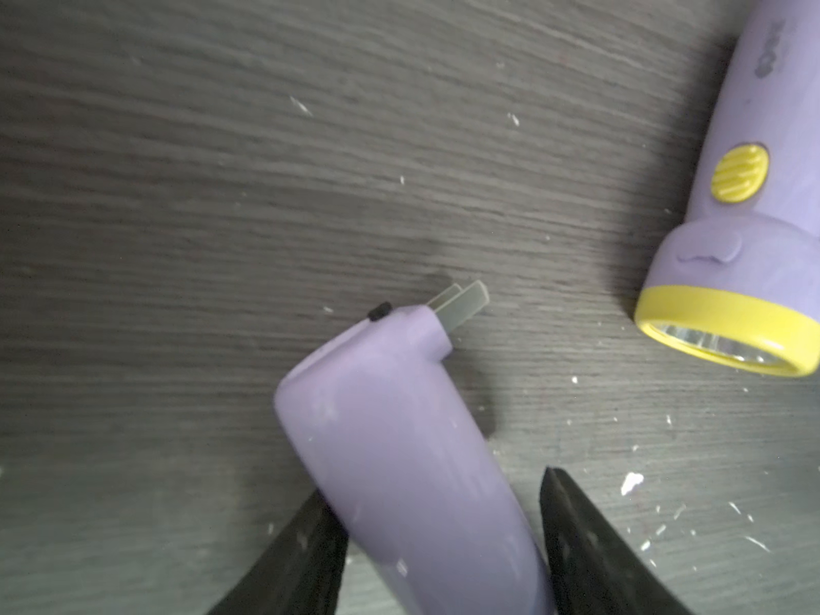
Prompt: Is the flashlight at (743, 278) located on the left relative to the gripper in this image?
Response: No.

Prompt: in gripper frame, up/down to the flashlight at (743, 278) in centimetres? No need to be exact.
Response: Up: 5 centimetres.

